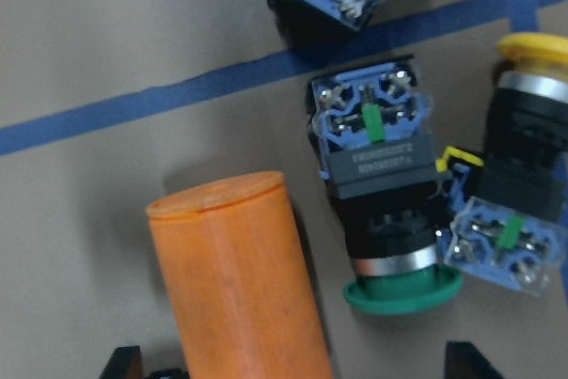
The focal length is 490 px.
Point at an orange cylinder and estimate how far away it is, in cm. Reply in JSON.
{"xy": [224, 234], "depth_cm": 13.6}
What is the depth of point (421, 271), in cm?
15.3
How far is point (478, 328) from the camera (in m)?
0.184
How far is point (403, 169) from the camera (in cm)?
15.1
